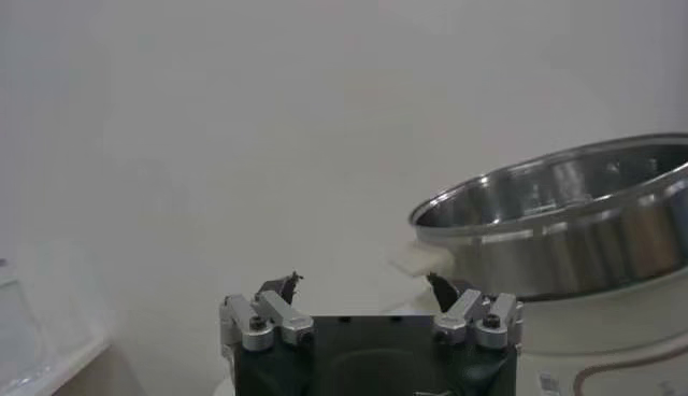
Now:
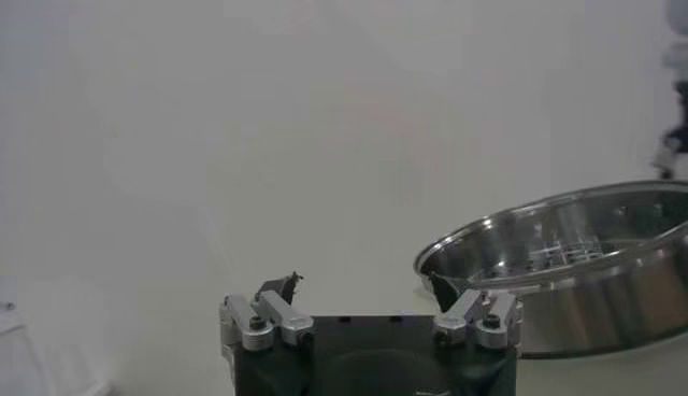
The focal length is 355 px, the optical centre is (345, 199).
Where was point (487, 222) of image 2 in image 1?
[484, 180]
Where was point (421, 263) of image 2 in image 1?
[417, 217]
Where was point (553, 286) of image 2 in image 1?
[545, 231]
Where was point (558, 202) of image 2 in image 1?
[555, 160]
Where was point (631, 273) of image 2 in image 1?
[621, 217]
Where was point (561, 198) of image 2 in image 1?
[559, 156]
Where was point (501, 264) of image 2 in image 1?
[497, 220]
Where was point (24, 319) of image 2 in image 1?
[18, 275]
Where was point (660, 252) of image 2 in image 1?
[651, 197]
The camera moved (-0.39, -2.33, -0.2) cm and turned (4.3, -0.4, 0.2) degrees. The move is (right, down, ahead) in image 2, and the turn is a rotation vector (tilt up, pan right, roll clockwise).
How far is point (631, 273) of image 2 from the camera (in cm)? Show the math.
Match in image 1: (621, 217)
Lens distortion: small
Corrected for the turn = (621, 217) rotated by (-4.3, 0.4, -0.2) degrees = (627, 243)
Disparity in y = 243 - 273 = -30 px
Pixels from centre = 243 - 199 = 44 px
Depth = (focal length * move down - pixels from centre * move ahead) / disparity = (355 * (-2.33) - 44 * (-0.2)) / (-30) = (-827.15 - (-8.8)) / (-30) = -818.35 / (-30) = 27.3 cm
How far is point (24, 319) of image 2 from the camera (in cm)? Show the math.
Match in image 1: (18, 275)
Lens distortion: small
Corrected for the turn = (18, 275) rotated by (-4.3, 0.4, -0.2) degrees = (17, 304)
Disparity in y = 304 - 319 = -15 px
Pixels from centre = 304 - 199 = 105 px
Depth = (focal length * move down - pixels from centre * move ahead) / disparity = (355 * (-2.33) - 105 * (-0.2)) / (-15) = (-827.15 - (-21)) / (-15) = -806.15 / (-15) = 53.7 cm
